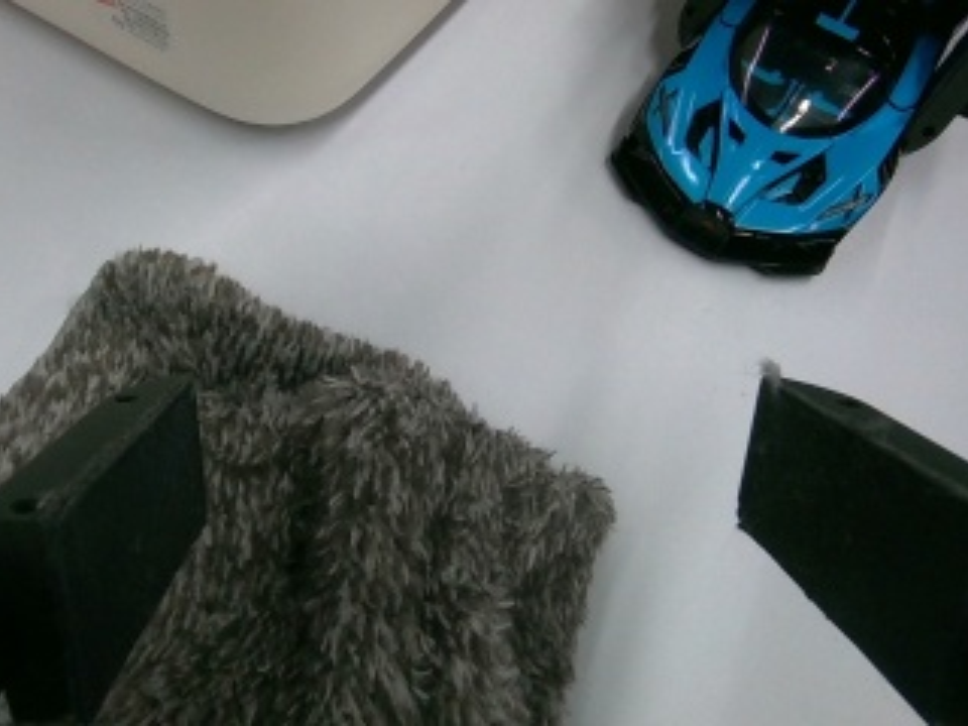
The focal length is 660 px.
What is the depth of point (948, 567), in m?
0.063
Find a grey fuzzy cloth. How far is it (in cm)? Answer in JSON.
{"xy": [373, 603], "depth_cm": 9.9}
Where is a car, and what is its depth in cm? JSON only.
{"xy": [754, 155], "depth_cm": 17.7}
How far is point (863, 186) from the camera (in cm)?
17.5
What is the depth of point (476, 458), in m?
0.119
